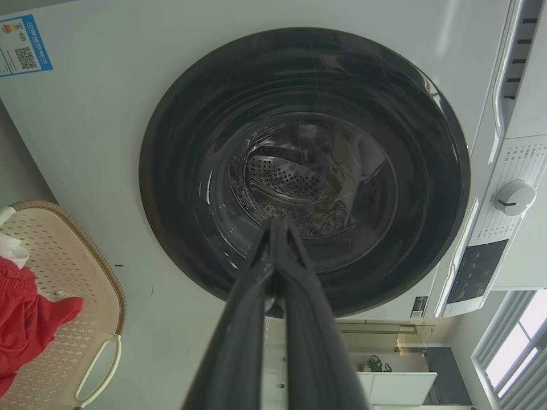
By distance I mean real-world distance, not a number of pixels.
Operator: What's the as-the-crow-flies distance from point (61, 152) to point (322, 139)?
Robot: Just about 16.4 inches.
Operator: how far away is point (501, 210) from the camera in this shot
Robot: Approximately 17.4 inches.
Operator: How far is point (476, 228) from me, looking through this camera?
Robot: Somewhere near 18.5 inches.
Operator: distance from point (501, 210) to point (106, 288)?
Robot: About 26.5 inches, straight-line.
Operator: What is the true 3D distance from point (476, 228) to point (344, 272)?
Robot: About 9.4 inches.
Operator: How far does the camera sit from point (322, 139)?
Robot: It's about 16.2 inches away.
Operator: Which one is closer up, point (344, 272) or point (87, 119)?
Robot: Point (87, 119), it seems.
